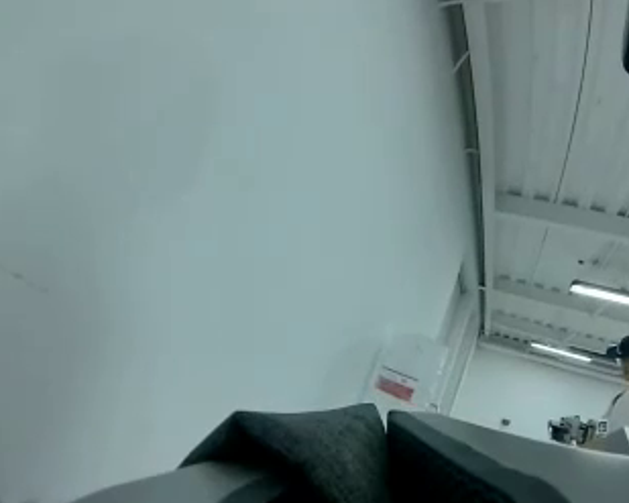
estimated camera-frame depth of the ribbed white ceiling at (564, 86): 1287 millimetres
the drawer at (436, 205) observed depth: Not in frame
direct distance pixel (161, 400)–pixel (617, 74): 2320 millimetres
